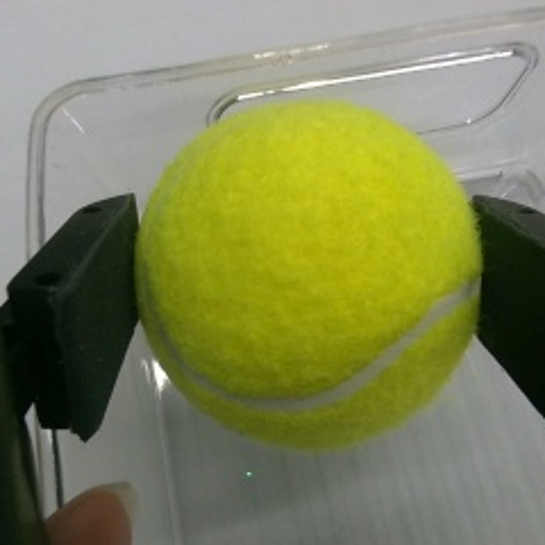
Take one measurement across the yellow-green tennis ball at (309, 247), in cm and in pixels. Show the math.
Physical size ~ 5.6 cm
Opposite edges: (309, 101), (309, 448)
Size in pixels = 448 - 101 = 347 px
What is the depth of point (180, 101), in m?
0.12
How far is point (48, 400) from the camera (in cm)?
7.8
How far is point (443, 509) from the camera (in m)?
0.14
